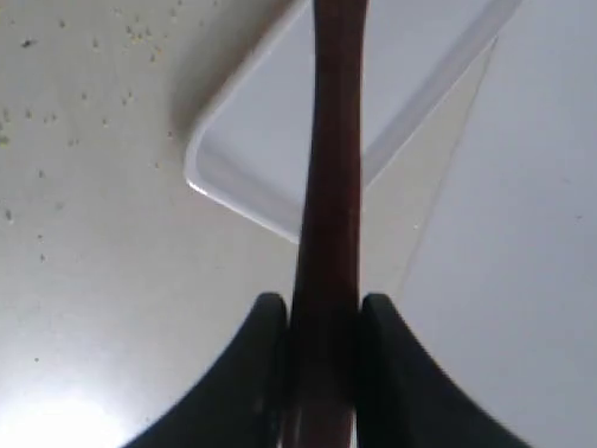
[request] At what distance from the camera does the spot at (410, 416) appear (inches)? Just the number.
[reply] 3.0
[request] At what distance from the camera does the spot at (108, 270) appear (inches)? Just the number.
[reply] 11.7
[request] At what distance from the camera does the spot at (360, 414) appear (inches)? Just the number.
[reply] 4.2
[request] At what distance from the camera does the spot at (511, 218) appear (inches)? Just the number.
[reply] 20.9
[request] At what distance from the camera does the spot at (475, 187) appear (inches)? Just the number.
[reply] 21.6
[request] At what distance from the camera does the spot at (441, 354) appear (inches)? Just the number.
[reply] 28.8
